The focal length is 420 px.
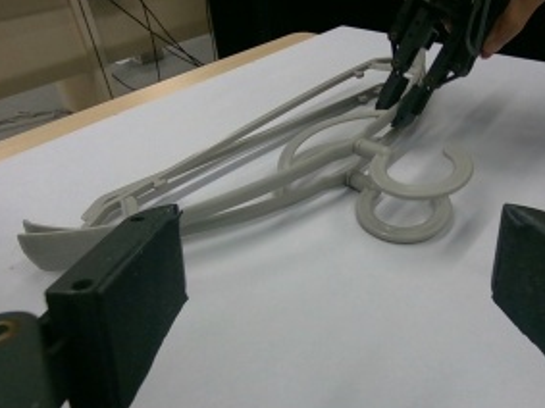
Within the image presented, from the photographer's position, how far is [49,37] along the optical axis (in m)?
1.454

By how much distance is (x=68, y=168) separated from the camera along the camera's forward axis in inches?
15.06

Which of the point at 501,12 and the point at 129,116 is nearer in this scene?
the point at 501,12

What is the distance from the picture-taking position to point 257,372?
20.8 cm

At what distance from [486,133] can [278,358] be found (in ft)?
0.928

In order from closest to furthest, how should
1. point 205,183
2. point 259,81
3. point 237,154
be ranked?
point 205,183 < point 237,154 < point 259,81

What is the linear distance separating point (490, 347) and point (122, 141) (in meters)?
0.357

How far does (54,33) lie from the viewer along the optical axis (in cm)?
145.9

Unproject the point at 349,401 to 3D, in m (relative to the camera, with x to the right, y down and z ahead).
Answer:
(0.036, 0.091, 0.191)

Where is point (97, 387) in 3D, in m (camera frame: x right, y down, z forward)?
(-0.029, 0.031, 0.072)

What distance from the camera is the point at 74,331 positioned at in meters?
0.069

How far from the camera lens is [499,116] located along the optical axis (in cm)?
38.6

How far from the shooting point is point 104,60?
1590 millimetres

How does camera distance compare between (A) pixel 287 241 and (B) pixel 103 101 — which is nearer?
(A) pixel 287 241

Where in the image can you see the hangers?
(264, 185)

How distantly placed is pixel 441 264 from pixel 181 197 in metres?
0.197

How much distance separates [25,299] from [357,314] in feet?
0.646

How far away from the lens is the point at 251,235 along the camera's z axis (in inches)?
11.34
